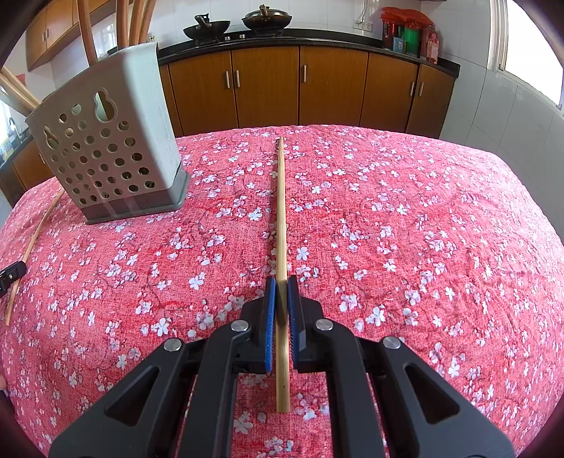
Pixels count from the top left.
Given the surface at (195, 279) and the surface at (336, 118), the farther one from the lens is the surface at (336, 118).
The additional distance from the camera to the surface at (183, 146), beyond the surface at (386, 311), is 5.3 in.
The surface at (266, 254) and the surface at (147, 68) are 6.2 in apart.
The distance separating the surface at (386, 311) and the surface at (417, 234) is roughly 3.0 in.
